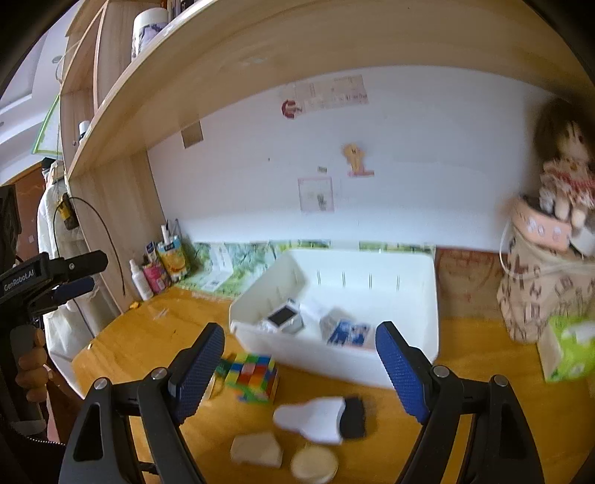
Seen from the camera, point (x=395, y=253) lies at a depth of 41.5 cm.
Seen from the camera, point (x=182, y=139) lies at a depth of 49.7 cm.
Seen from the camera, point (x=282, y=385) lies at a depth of 31.1 cm.
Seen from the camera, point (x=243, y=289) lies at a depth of 57.2 cm.
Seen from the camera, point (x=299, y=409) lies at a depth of 23.6 cm.
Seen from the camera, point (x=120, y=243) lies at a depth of 53.3 cm.
